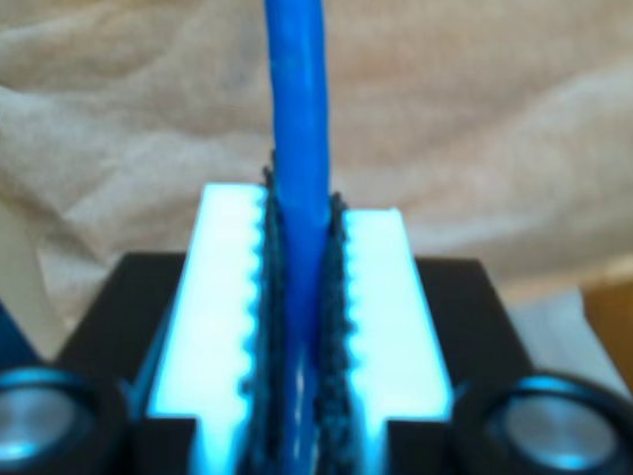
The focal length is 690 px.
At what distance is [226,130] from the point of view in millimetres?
363

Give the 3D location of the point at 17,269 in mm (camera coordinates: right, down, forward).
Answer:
(-177, 19, 414)

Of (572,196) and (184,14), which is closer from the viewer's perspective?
(184,14)

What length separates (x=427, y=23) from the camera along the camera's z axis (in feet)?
1.106

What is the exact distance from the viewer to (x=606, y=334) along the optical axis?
7.381 feet

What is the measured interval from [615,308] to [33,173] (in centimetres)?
209.0

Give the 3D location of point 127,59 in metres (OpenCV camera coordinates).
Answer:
(-0.089, -0.084, 0.328)

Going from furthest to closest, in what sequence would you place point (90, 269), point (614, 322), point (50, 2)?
point (614, 322)
point (90, 269)
point (50, 2)

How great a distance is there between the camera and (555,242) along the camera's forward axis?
0.458 m

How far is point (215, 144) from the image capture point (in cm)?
36.8

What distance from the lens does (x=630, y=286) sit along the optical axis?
2.069 m

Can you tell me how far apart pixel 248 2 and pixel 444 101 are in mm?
118

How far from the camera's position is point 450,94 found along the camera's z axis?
36.8 centimetres

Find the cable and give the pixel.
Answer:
[296,130]

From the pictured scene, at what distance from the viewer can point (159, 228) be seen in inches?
15.76

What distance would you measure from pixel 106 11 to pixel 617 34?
0.253 m

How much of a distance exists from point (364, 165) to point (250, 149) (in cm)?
6.6

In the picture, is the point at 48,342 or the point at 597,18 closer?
the point at 597,18
